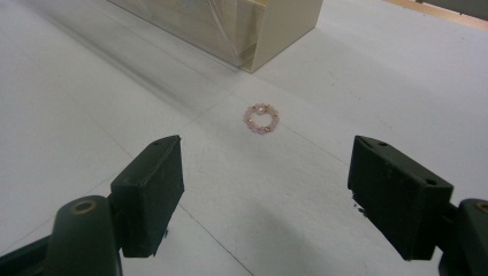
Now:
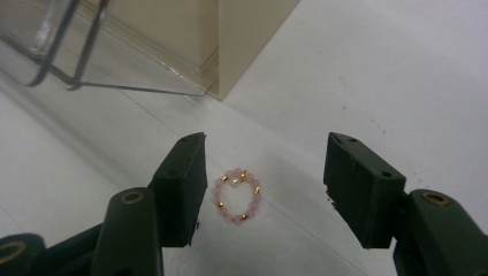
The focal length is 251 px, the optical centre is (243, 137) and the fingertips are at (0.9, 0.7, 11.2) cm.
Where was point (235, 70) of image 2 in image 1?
[263, 55]
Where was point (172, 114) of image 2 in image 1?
[217, 76]
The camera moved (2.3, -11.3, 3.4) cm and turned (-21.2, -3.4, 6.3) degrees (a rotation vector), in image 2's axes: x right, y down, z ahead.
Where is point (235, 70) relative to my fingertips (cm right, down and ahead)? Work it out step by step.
Same point in image 1: (263, 55)
Lens distortion: small
Corrected for the turn = (263, 55) rotated by (21.2, 3.4, -6.3) degrees = (267, -73)
Shift in y = -73 - 70 = -143 px
Pixels from centre = -73 - 137 = -210 px
Depth = (focal length × move down - pixels from centre × move ahead) / shift = (251 × (-11.3) - (-210) × 3.4) / (-143) = (-2836.3 - (-714)) / (-143) = -2122.3 / (-143) = 14.8 cm
Right of the camera = (x - centre x) × depth / focal length = (235 - 243) × 14.8 / 251 = -0.5 cm
Down from the camera = (y - centre y) × depth / focal length = (70 - 137) × 14.8 / 251 = -4.0 cm
Offset = (right, down, depth) - fingertips = (-0.5, -4.0, 14.8) - (0.9, 0.7, 11.2) = (-1.4, -4.7, 3.6) cm
Would closing now pinch that exact spot? no
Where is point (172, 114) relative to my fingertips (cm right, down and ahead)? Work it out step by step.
Same point in image 1: (217, 76)
Lens distortion: small
Corrected for the turn = (217, 76) rotated by (21.2, 3.4, -6.3) degrees = (215, -34)
Shift in y = -34 - 114 = -148 px
Pixels from centre = -34 - 137 = -171 px
Depth = (focal length × move down - pixels from centre × move ahead) / shift = (251 × (-11.3) - (-171) × 3.4) / (-148) = (-2836.3 - (-581.4)) / (-148) = -2254.9 / (-148) = 15.2 cm
Right of the camera = (x - centre x) × depth / focal length = (172 - 243) × 15.2 / 251 = -4.3 cm
Down from the camera = (y - centre y) × depth / focal length = (114 - 137) × 15.2 / 251 = -1.4 cm
Offset = (right, down, depth) - fingertips = (-4.3, -1.4, 15.2) - (0.9, 0.7, 11.2) = (-5.2, -2.1, 4.0) cm
Would closing now pinch that exact spot? no
